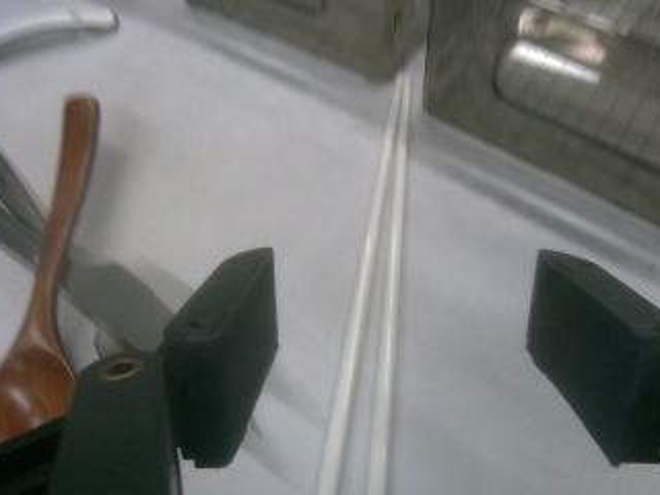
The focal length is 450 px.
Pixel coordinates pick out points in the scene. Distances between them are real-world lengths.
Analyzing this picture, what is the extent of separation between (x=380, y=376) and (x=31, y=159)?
0.21m

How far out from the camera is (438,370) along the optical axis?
0.17 meters

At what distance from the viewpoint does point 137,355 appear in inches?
2.72

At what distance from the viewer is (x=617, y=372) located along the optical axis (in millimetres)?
69

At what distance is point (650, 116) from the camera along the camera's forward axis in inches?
5.64

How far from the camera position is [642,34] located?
0.414 ft

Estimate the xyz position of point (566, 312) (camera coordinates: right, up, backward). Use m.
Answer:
(0.046, -0.013, -0.083)

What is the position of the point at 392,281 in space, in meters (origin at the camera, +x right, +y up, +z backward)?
(0.027, -0.014, -0.189)

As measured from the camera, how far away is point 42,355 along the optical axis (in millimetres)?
178

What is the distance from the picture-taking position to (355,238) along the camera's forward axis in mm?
200

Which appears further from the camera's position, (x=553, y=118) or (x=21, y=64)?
(x=21, y=64)

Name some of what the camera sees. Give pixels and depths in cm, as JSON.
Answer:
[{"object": "wooden spoon", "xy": [38, 341], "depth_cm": 17.9}]

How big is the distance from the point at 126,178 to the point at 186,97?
55 mm

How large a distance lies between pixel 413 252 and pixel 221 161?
10.6 cm

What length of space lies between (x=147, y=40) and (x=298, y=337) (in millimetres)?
206

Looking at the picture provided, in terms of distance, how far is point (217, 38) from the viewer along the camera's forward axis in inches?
10.48

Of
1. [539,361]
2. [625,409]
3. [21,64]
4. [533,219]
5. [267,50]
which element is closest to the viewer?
[625,409]

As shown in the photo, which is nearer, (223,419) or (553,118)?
(223,419)
